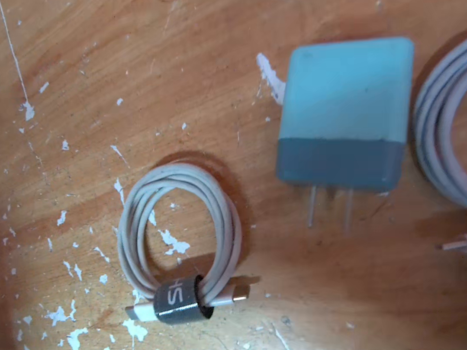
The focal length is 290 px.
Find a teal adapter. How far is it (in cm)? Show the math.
Pixel: (344, 110)
Endpoints: (281, 121), (406, 132)
Apparent size = sqrt((406 - 281)**2 + (132 - 121)**2) = 125 px
Real size ~ 4.1 cm
Depth = focal length * real size / apparent size = 290 * 4.1 / 125 = 9.5 cm
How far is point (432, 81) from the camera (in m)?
0.106
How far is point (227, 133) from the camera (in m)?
0.144
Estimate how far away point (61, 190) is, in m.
0.193
